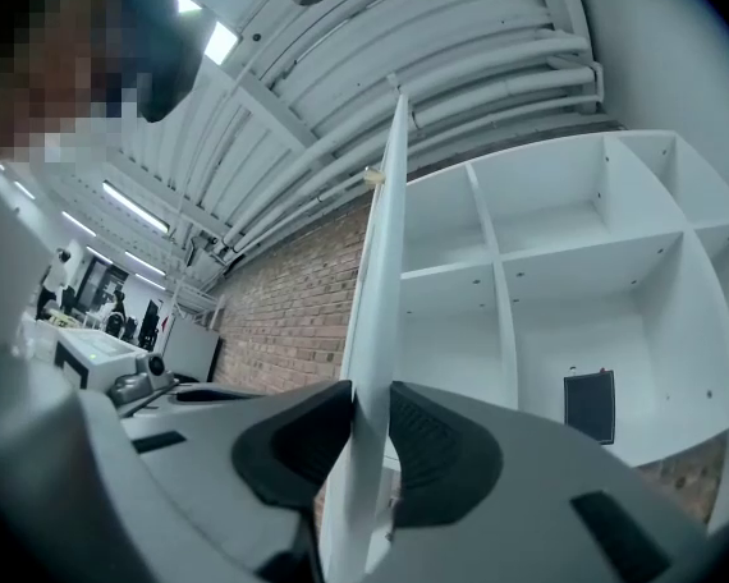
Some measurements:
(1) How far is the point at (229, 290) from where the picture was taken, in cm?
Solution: Around 247.6 centimeters.
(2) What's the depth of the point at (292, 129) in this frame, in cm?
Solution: Around 106.5 centimeters.
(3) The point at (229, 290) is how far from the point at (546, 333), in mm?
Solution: Estimated: 3180 millimeters.
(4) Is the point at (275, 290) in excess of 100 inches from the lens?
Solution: no
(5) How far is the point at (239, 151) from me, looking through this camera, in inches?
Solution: 54.9 inches, roughly.
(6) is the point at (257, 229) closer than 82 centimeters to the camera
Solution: no
